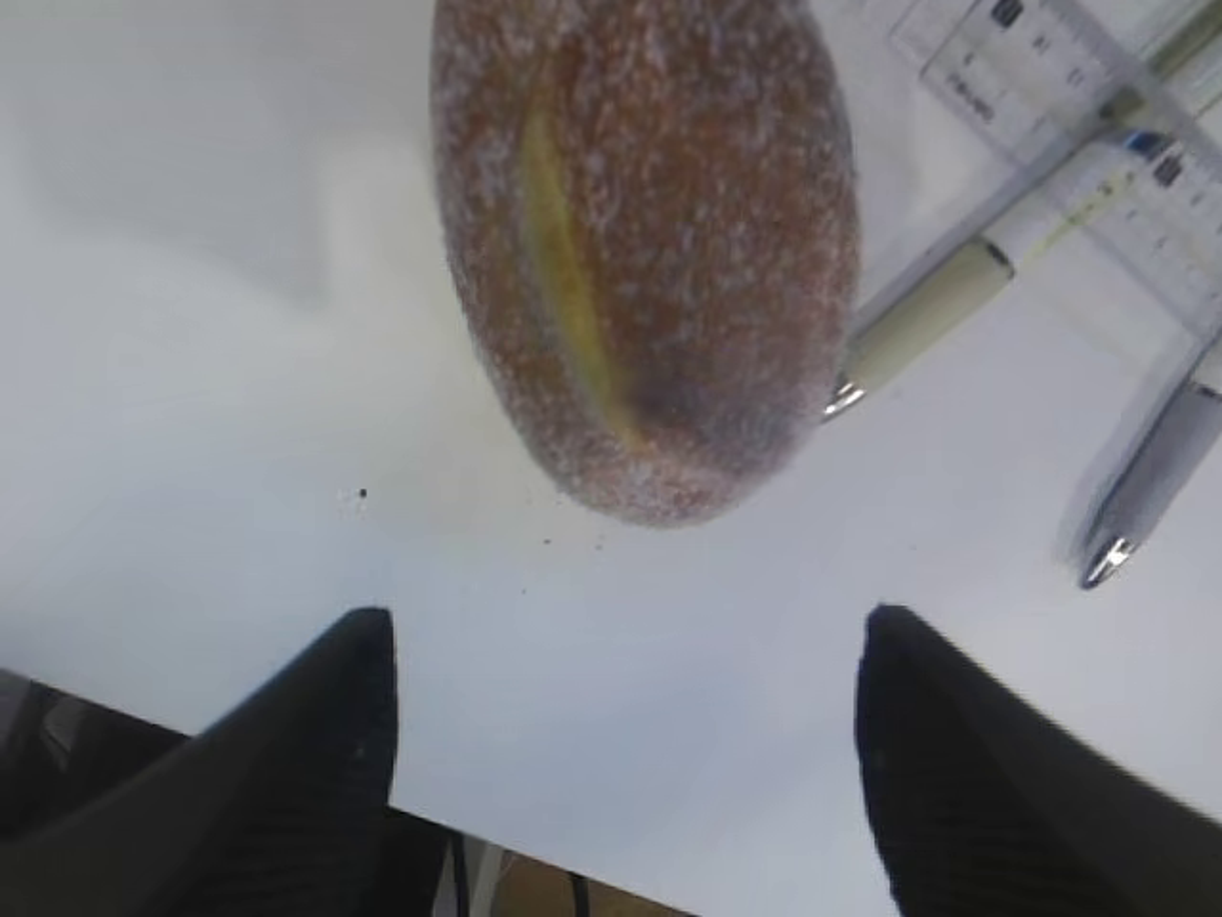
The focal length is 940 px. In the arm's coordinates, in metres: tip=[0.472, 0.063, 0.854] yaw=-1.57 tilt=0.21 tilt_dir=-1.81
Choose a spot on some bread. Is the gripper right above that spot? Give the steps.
Bread: at (642, 157)
Spot straight below the gripper: (578, 519)
Gap right in the picture ≈ 0.006 m
Gap up in the picture ≈ 0.061 m
Picture right, in the arm's axes = (cos(yaw), sin(yaw)) = (cos(-1.57), sin(-1.57)) = (0.001, -1.000)
Picture up, in the arm's axes = (-sin(yaw), cos(yaw)) = (1.000, 0.001)
Move = gap right × picture right + gap up × picture up = 0.006 × (0.001, -1.000) + 0.061 × (1.000, 0.001) = (0.061, -0.006) m
New position = tip + move = (0.472, 0.063) + (0.061, -0.006) = (0.533, 0.057) m
Distance to move = √(0.061² + (-0.006)²) = 0.061 m
Lined up (within 0.02 m)? 0.061 ≥ 0.02, so no
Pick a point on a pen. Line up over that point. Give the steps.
Pen: at (1186, 428)
Spot straight below the gripper: (578, 519)
Gap right in the picture ≈ 0.149 m
Gap up in the picture ≈ -0.011 m (as if seen from straight overhead; perspective puts the point's pixel above the landing spot)
Picture right, in the arm's axes = (cos(yaw), sin(yaw)) = (cos(-1.57), sin(-1.57)) = (0.001, -1.000)
Picture up, in the arm's axes = (-sin(yaw), cos(yaw)) = (1.000, 0.001)
Move = gap right × picture right + gap up × picture up = 0.149 × (0.001, -1.000) + (-0.011) × (1.000, 0.001) = (-0.011, -0.149) m
New position = tip + move = (0.472, 0.063) + (-0.011, -0.149) = (0.461, -0.086) m
Distance to move = √((-0.011)² + (-0.149)²) = 0.149 m
Already lined up (within 0.02 m)? 0.149 ≥ 0.02, so no
